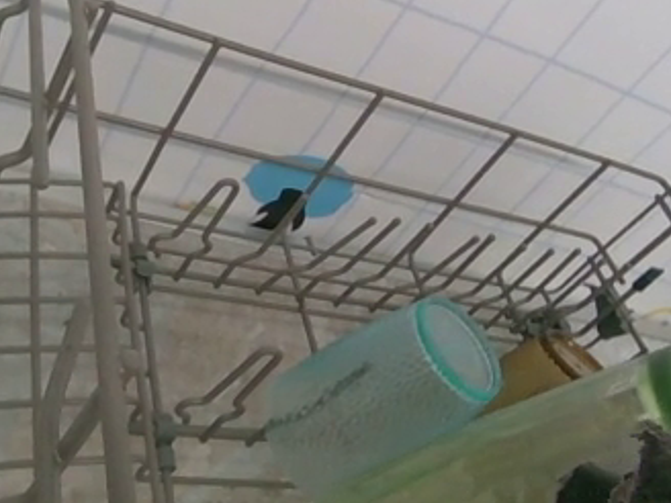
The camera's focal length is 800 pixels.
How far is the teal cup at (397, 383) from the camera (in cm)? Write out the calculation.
True size ≈ 11.6 cm
Opposite edges: (270, 445), (488, 339)
Size in pixels = sqrt((488 - 270)^2 + (445 - 339)^2) = 242 px
Distance = focal length * true size / size in pixels = 800 * 11.6 / 242 = 38.3 cm
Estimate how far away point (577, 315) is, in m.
0.631
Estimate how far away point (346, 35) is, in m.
0.523
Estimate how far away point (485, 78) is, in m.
0.566
